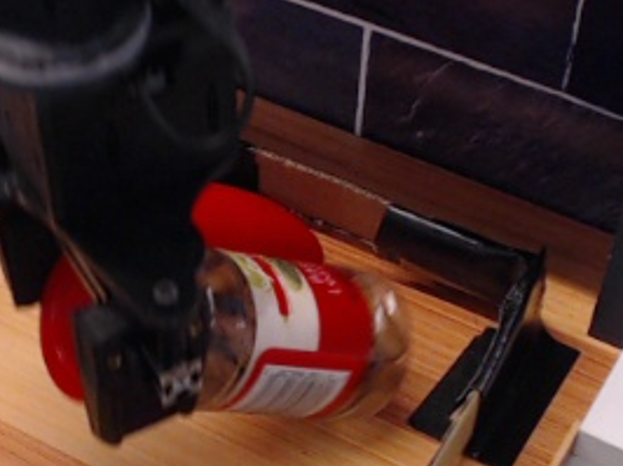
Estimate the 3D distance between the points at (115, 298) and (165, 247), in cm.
2.2
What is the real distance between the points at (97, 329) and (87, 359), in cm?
1.5
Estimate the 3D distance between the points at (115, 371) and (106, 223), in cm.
3.3
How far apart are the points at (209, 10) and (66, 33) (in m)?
0.034
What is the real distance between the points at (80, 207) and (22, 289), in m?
0.074
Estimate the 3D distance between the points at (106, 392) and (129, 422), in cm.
2.9
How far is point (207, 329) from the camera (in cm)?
32.4
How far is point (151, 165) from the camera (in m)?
0.314
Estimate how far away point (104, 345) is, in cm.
31.1
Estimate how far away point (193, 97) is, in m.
0.306
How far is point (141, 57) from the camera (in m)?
0.288
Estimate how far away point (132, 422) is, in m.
0.351
